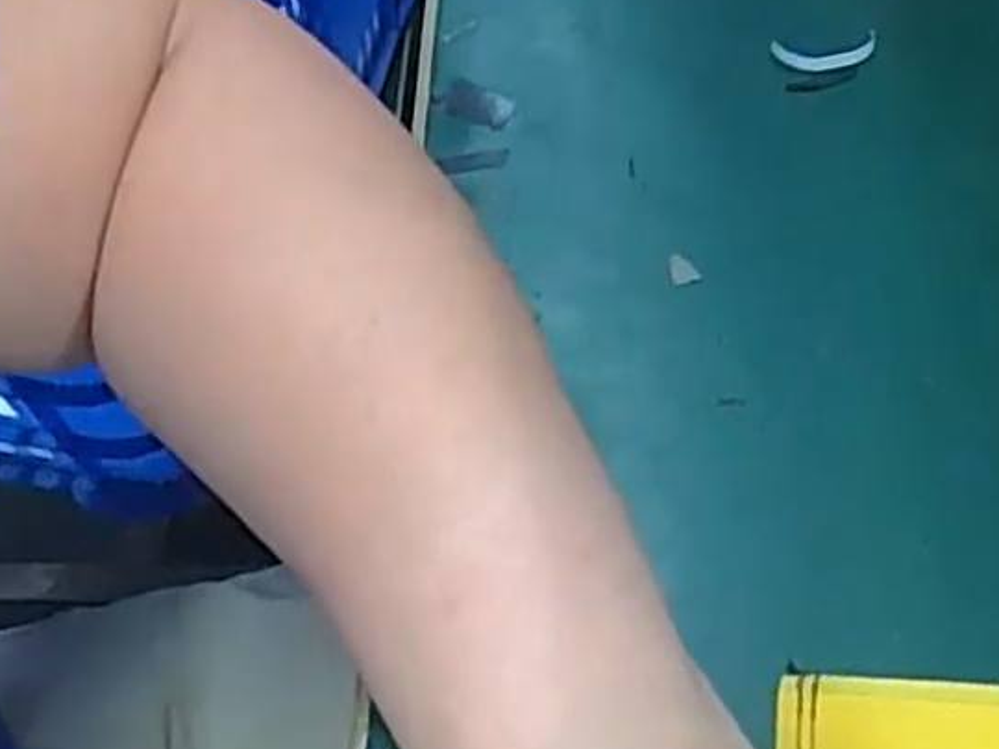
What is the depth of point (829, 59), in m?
0.395
